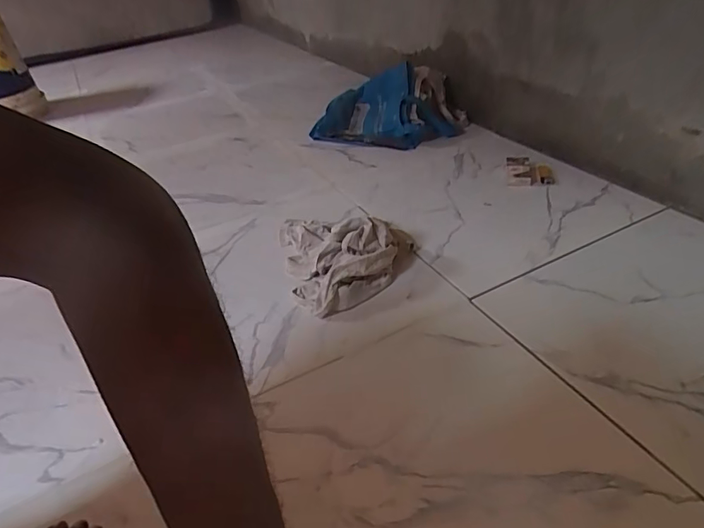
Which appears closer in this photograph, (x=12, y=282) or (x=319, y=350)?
(x=319, y=350)

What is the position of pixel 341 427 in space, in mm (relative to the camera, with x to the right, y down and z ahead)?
(-14, 212, 624)

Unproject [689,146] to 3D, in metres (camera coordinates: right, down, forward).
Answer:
(0.636, -0.221, 0.909)

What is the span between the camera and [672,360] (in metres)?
0.661

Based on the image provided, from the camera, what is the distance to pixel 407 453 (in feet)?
1.924

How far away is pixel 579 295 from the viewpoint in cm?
79.3

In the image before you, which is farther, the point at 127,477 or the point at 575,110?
the point at 575,110

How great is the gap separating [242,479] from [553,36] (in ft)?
4.301

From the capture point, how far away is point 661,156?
969 mm

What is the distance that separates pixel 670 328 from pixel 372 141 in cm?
88.6

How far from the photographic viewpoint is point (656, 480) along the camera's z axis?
53.5cm

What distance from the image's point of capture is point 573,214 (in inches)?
39.14

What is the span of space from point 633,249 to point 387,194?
51.9 centimetres

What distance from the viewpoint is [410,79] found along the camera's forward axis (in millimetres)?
1396

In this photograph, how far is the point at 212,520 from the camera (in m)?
0.246

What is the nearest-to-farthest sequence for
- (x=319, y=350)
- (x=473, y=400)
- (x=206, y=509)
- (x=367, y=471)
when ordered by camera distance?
(x=206, y=509)
(x=367, y=471)
(x=473, y=400)
(x=319, y=350)

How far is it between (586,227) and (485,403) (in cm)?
48.8

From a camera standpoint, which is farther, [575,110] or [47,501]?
[575,110]

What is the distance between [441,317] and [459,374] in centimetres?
11.1

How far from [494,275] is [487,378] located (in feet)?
0.754

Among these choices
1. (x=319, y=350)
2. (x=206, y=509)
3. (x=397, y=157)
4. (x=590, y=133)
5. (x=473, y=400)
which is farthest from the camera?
(x=397, y=157)

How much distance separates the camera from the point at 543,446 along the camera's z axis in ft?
1.900

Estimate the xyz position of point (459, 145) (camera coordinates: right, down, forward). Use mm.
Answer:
(300, -329, 1340)
